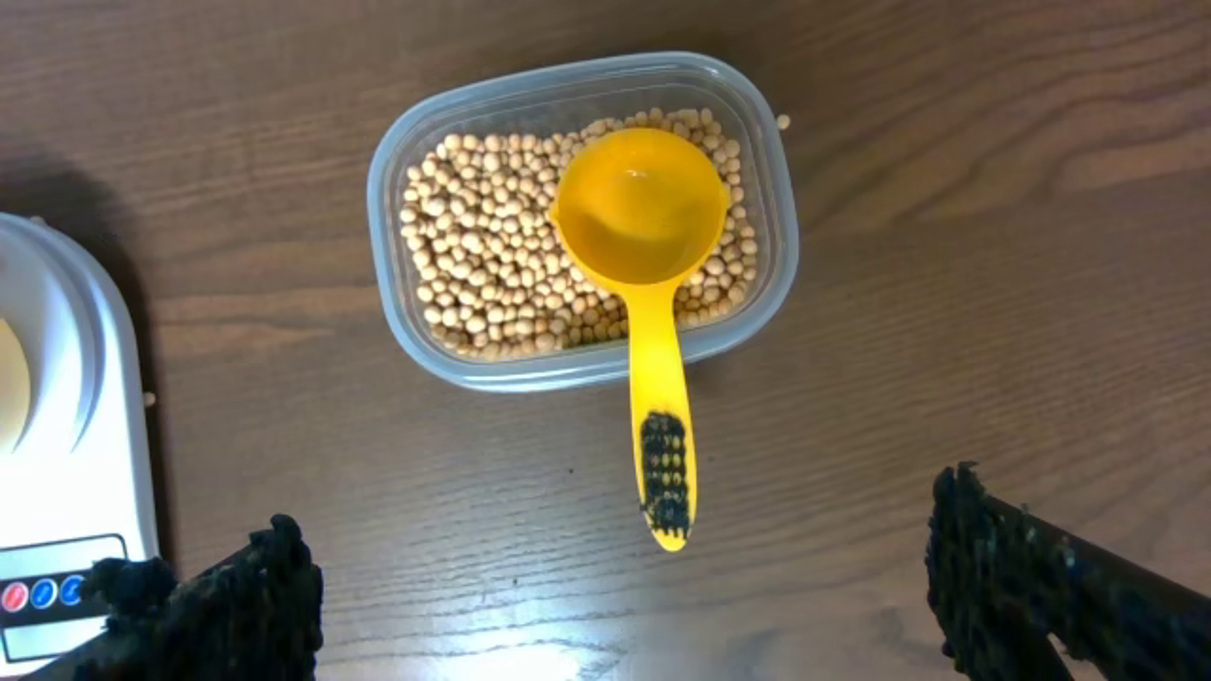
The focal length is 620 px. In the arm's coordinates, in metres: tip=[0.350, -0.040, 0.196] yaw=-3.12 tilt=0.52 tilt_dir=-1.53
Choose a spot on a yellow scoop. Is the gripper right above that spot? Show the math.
Yellow scoop: pixel (640, 199)
Spot straight below the gripper: (605, 448)
Error right in the image ≈ 0.014 m
Error up in the image ≈ 0.105 m
Image right, in the arm's axes = (cos(yaw), sin(yaw)) = (cos(-3.12), sin(-3.12)) = (-1.000, -0.022)
Image up, in the arm's axes = (-sin(yaw), cos(yaw)) = (0.022, -1.000)
Move = error right × image right + error up × image up = 0.014 × (-1.000, -0.022) + 0.105 × (0.022, -1.000) = (-0.012, -0.105) m
New position = tip + move = (0.350, -0.040) + (-0.012, -0.105) = (0.338, -0.145) m
Distance to move = √((-0.012)² + (-0.105)²) = 0.106 m
Lined up (within 0.02 m)? 0.106 ≥ 0.02, so no
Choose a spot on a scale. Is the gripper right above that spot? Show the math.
Scale: pixel (78, 504)
Spot straight below the gripper: (605, 448)
Error right in the image ≈ -0.247 m
Error up in the image ≈ -0.026 m
Image right, in the arm's axes = (cos(yaw), sin(yaw)) = (cos(-3.12), sin(-3.12)) = (-1.000, -0.022)
Image up, in the arm's axes = (-sin(yaw), cos(yaw)) = (0.022, -1.000)
Move = error right × image right + error up × image up = -0.247 × (-1.000, -0.022) + (-0.026) × (0.022, -1.000) = (0.246, 0.031) m
New position = tip + move = (0.350, -0.040) + (0.246, 0.031) = (0.596, -0.009) m
Distance to move = √(0.246² + 0.031²) = 0.248 m
Lined up (within 0.02 m)? 0.248 ≥ 0.02, so no
